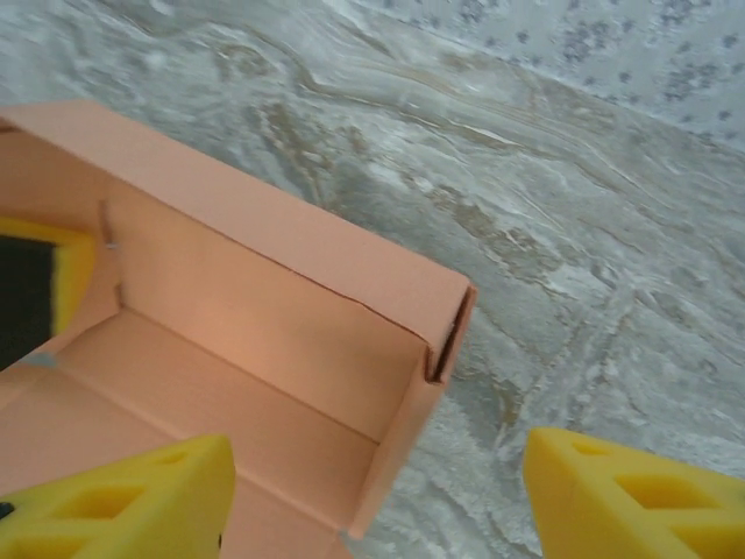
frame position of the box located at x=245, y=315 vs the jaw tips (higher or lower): higher
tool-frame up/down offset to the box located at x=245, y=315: down by 2.3 centimeters
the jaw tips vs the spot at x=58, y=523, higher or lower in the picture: higher
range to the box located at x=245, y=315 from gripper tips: 11.4 centimeters
